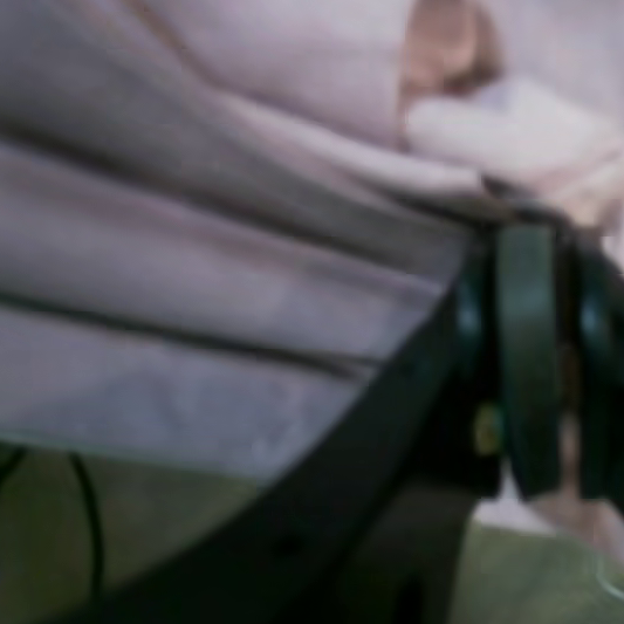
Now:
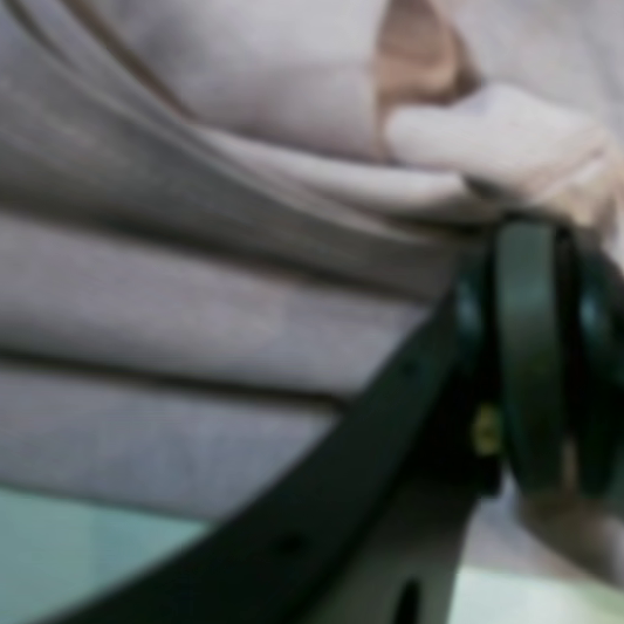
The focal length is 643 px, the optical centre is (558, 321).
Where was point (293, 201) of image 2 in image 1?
moved
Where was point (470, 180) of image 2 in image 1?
moved
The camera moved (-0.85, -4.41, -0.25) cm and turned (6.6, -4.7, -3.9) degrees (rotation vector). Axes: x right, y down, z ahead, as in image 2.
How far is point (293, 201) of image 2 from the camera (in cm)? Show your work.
Same point in image 1: it moved, so can't triangulate
Depth by eye ≈ 10.9 cm
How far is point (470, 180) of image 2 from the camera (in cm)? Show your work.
Same point in image 1: it moved, so can't triangulate
Depth by eye ≈ 10.6 cm
